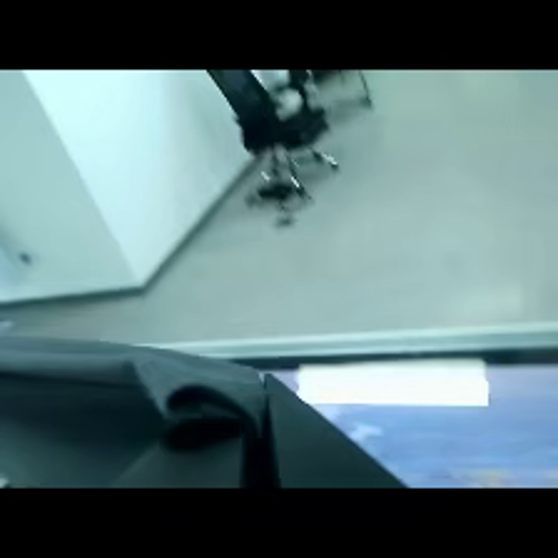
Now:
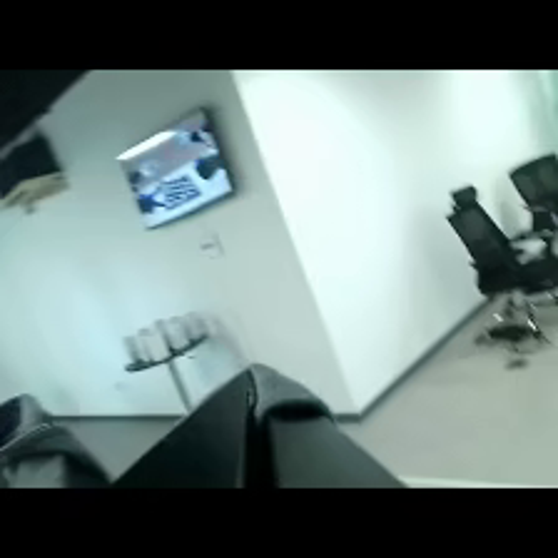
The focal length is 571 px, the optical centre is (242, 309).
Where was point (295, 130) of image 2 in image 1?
out of view
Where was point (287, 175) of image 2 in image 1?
out of view
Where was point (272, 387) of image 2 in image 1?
on the gripper
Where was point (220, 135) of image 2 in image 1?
out of view
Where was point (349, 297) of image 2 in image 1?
[118, 165]
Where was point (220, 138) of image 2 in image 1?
out of view
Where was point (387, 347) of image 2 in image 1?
[164, 215]
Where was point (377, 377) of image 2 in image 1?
[157, 247]
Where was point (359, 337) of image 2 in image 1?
[134, 207]
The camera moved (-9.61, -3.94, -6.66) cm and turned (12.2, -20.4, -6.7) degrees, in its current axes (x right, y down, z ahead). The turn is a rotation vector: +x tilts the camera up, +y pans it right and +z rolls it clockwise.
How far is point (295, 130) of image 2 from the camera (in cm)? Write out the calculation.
Match in image 1: out of view, so can't triangulate
Depth ≈ 316.0 cm
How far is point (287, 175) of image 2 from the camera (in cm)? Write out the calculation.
Match in image 1: out of view, so can't triangulate
Depth ≈ 315.6 cm
